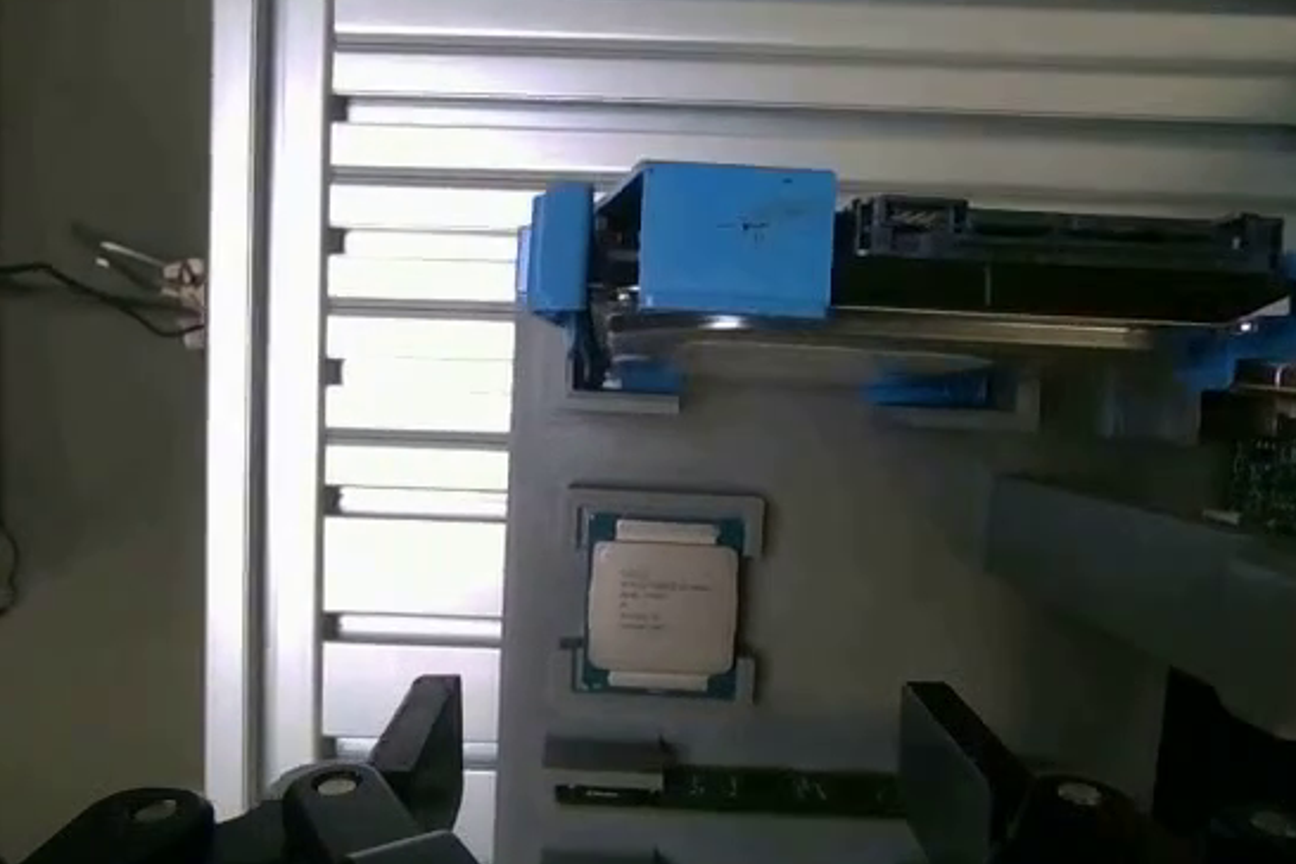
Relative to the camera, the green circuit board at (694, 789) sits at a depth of 27 cm.
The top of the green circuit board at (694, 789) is 2 cm above the table.
